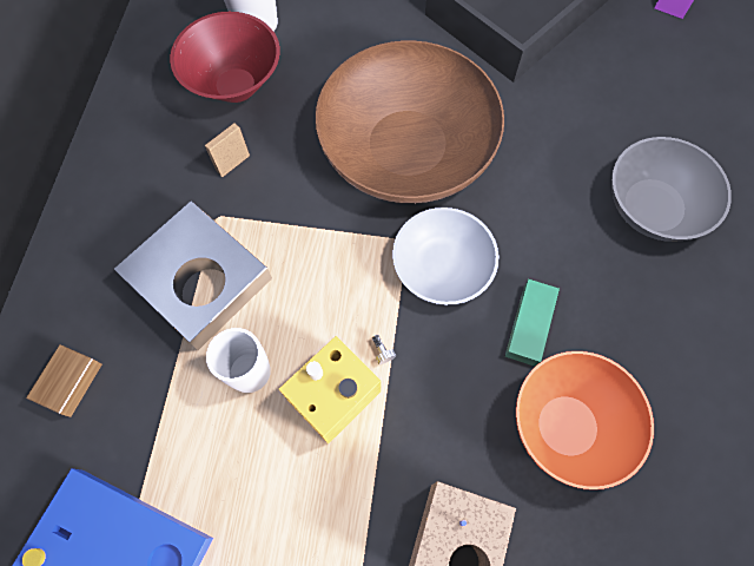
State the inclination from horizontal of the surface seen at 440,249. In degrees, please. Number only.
0
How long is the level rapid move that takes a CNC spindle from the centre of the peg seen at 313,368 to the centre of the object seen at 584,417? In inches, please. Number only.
9.3
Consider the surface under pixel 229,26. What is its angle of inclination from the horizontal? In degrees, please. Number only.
56
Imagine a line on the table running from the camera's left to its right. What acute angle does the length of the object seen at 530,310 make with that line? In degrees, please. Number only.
71
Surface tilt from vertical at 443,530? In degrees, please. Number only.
90
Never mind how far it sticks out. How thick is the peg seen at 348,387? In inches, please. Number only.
0.6
